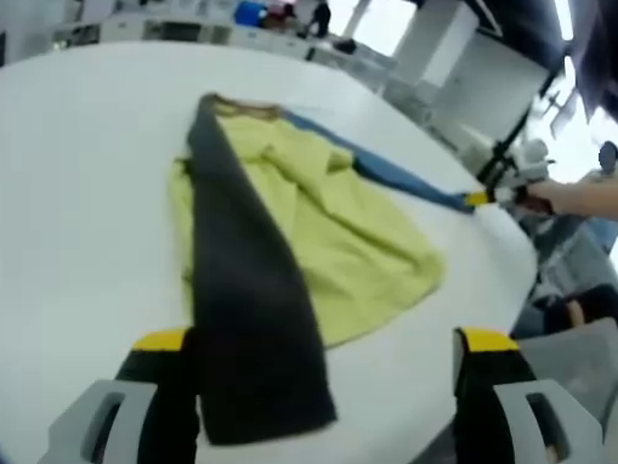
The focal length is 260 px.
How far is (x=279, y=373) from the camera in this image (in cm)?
14.8

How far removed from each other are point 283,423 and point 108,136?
1.175 feet

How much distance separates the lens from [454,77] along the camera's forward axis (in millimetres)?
3702

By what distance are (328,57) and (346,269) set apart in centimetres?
272.6

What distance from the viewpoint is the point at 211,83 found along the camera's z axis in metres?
0.454

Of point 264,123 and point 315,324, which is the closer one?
point 315,324

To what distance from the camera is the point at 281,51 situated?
6.425 ft

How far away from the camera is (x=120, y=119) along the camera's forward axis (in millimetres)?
272

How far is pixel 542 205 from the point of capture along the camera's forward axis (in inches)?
12.97

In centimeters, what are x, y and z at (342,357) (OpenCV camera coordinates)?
(2.5, 9.6, 18.0)

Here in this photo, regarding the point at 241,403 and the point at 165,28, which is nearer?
the point at 241,403

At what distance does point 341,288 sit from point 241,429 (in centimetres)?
14.1

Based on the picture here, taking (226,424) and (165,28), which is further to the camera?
(165,28)

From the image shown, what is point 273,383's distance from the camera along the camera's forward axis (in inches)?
5.64

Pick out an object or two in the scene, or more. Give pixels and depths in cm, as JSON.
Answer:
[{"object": "garment", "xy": [289, 224], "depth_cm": 23.2}]

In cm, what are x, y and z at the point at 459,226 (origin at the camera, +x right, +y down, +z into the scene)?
(26.7, -0.8, 40.5)

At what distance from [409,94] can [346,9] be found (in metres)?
3.022

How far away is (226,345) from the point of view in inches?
5.60
